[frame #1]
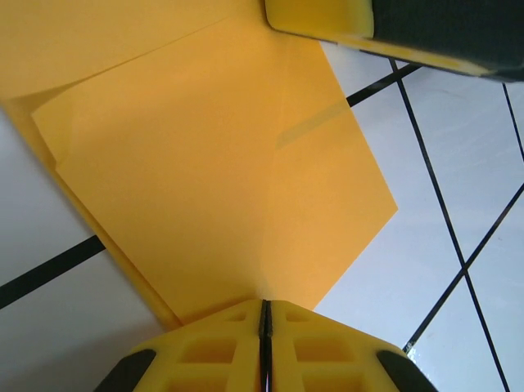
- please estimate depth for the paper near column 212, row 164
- Looks like 3.5 inches.
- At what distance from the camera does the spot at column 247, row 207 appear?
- 3.7 inches from the camera.
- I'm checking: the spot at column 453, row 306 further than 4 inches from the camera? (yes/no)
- Yes
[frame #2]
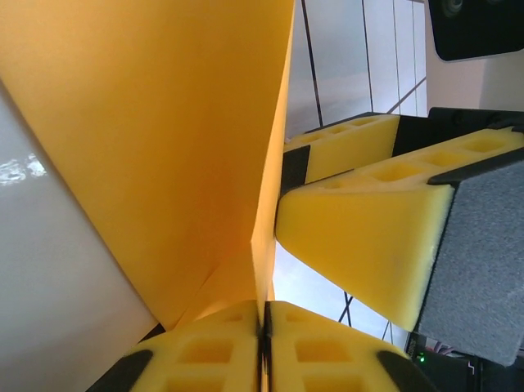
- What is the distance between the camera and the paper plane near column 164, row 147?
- 3.5 inches from the camera.
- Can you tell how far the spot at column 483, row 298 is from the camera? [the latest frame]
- 2.9 inches.
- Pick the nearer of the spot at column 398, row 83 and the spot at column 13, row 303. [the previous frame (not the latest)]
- The spot at column 13, row 303, by the look of it.
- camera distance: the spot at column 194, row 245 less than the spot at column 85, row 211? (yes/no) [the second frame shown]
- No
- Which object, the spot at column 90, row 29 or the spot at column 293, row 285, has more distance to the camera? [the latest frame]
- It's the spot at column 293, row 285.
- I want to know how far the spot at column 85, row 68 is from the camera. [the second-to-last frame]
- About 2.9 inches.
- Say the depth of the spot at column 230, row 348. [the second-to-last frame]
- The spot at column 230, row 348 sits about 2.8 inches away.
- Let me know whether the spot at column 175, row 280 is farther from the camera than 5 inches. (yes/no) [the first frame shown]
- No
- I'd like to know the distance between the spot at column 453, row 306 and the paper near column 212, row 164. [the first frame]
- 5.4 inches
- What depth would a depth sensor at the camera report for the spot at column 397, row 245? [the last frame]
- The depth is 2.8 inches.
